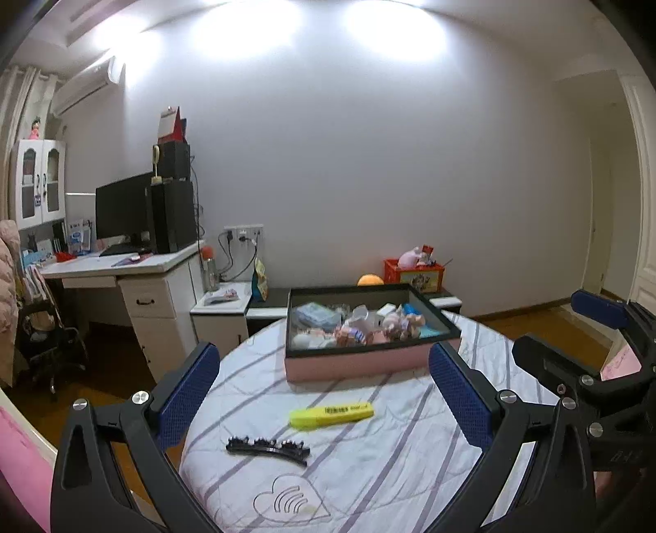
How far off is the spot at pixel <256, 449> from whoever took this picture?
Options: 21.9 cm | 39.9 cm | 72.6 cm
21.9 cm
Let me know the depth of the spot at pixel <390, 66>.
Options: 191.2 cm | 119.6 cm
119.6 cm
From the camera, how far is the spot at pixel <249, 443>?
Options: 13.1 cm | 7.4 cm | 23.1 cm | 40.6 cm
23.1 cm
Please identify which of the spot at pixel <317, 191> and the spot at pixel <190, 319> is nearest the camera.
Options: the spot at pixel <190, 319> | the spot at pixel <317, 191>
the spot at pixel <190, 319>
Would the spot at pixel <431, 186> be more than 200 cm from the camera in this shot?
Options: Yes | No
No
